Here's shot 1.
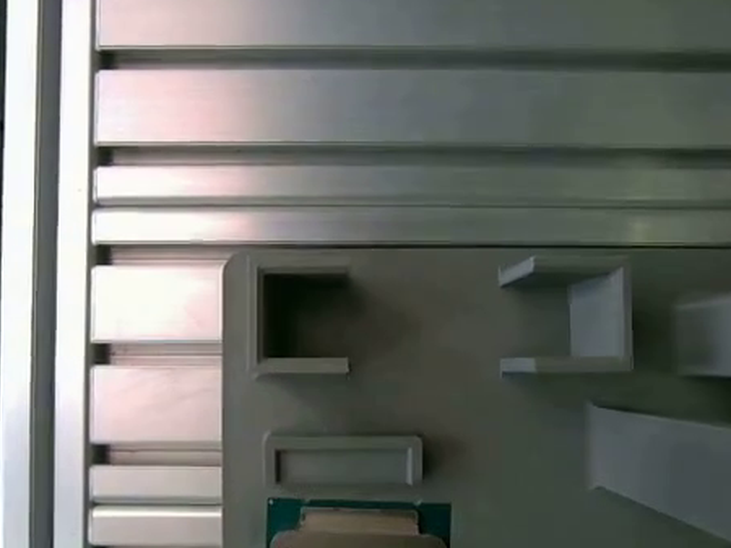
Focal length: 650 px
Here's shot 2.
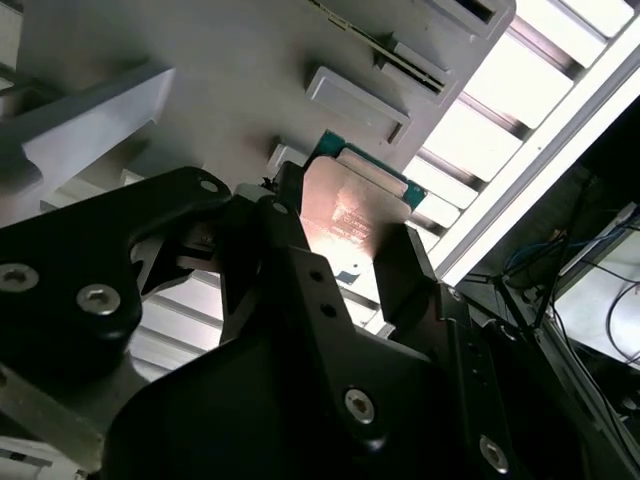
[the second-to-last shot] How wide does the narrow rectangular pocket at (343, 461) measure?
1.8 cm
